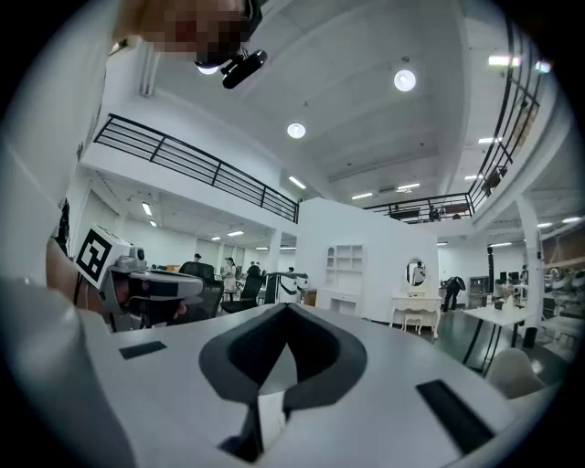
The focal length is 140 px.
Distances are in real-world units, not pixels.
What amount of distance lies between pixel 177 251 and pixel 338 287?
7350 millimetres

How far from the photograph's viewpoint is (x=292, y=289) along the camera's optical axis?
3142mm

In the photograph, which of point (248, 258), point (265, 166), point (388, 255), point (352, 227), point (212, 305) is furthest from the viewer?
point (248, 258)

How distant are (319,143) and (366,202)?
4.74 m

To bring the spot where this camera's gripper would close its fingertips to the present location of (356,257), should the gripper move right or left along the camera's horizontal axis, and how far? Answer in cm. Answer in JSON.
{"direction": "right", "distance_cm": 162.5}

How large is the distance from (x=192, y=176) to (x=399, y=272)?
16.696 feet

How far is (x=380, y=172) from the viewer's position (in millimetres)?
5459

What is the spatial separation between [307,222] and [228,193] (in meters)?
2.60

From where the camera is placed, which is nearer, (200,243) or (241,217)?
(241,217)

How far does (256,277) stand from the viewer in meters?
2.51

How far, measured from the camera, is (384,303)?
2.54 m

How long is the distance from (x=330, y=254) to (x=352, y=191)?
213.78 inches

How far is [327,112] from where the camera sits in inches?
136.81

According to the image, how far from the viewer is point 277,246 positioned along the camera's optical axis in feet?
13.36

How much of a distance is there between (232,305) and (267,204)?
2973mm

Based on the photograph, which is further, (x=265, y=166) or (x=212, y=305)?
(x=265, y=166)

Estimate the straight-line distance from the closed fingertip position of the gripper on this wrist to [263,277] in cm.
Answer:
258.5

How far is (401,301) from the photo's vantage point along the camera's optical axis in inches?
80.86

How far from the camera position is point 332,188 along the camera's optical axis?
23.444ft

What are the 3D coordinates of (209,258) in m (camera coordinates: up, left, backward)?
(-1.249, 4.452, -7.034)

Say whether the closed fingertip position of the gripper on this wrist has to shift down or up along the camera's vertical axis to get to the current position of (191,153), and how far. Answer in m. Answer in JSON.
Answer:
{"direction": "up", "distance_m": 2.061}

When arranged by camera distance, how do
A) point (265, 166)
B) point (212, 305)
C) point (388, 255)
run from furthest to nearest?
point (265, 166) → point (388, 255) → point (212, 305)

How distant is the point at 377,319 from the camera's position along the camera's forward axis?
253.1 cm

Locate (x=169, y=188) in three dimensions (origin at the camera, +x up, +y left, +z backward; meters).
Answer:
(0.931, 2.357, -2.123)

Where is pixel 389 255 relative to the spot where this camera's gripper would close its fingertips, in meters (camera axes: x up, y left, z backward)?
(-0.391, -2.288, -2.598)

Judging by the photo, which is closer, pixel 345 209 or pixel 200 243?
pixel 345 209

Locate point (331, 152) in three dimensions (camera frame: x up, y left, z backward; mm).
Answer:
(3537, -1770, -5147)
